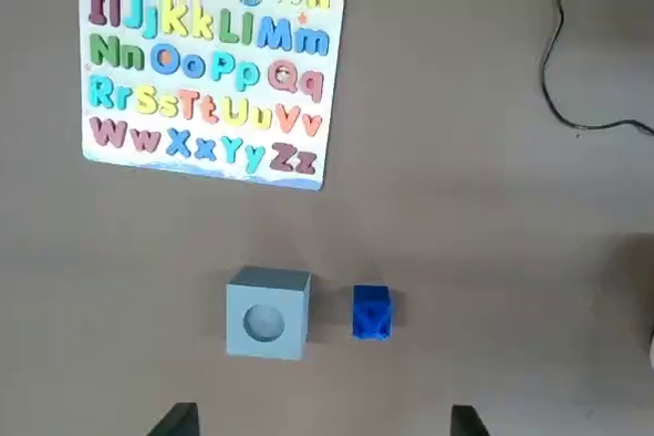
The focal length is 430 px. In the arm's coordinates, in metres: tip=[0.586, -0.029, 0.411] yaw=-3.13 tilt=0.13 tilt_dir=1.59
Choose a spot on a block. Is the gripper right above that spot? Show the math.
Block: pixel (266, 299)
Going straight down, the gripper lands at: (349, 230)
Gap right in the image ≈ -0.096 m
Gap up in the image ≈ -0.069 m
Image right, in the arm's axes = (cos(yaw), sin(yaw)) = (cos(-3.13), sin(-3.13)) = (-1.000, -0.012)
Image up, in the arm's axes = (-sin(yaw), cos(yaw)) = (0.012, -1.000)
Move = gap right × image right + gap up × image up = -0.096 × (-1.000, -0.012) + (-0.069) × (0.012, -1.000) = (0.095, 0.070) m
Goal = tip + move = (0.586, -0.029) + (0.095, 0.070) = (0.681, 0.041) m
Distance to move = √(0.095² + 0.070²) = 0.118 m
Lined up (within 0.02 m)? 0.118 ≥ 0.02, so no
